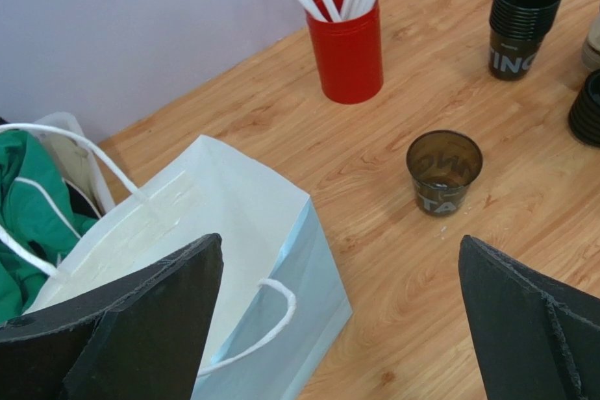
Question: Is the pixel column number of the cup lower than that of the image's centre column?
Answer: No.

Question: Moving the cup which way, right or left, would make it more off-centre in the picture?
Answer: Right.

